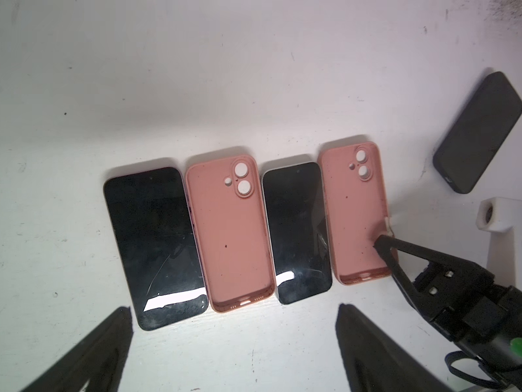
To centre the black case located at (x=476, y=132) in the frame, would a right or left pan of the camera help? Right.
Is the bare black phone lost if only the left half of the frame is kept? No.
